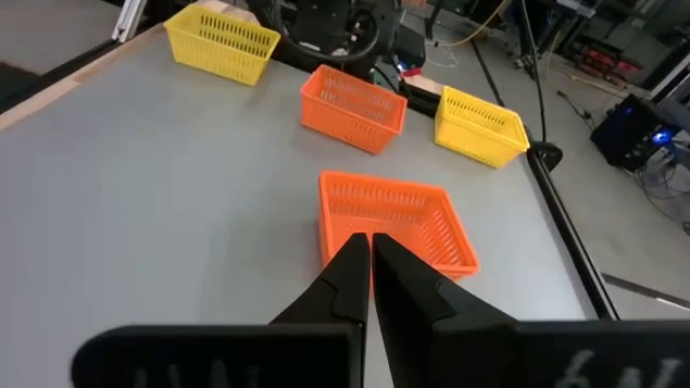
1. Where along the depth axis is the spot at pixel 652,125, counting from the camera?
~282.8cm.
2. Is the gap between the camera and the spot at pixel 603,113 smaller than 480cm? Answer yes or no.
Yes.
3. Need depth of the spot at pixel 245,16 from the camera.
~68.2cm.
4. Is the spot at pixel 51,338 further back in the scene than the spot at pixel 431,333? Answer yes or no.
Yes.
